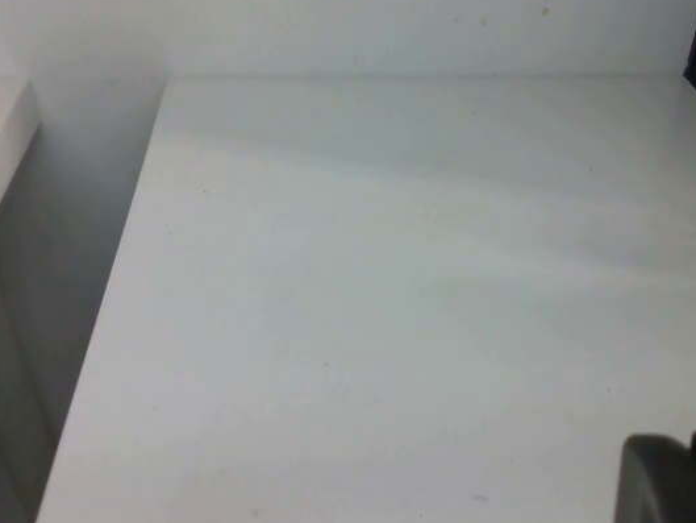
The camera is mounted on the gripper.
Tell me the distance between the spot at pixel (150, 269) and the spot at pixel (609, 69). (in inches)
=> 15.3 inches
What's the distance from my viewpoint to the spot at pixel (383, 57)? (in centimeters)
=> 57.4 centimeters
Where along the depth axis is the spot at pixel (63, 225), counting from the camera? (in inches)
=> 24.5 inches
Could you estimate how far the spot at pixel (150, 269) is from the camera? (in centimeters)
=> 39.5 centimeters
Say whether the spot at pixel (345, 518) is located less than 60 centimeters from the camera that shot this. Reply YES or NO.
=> YES
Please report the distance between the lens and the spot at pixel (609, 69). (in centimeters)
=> 60.1 centimeters
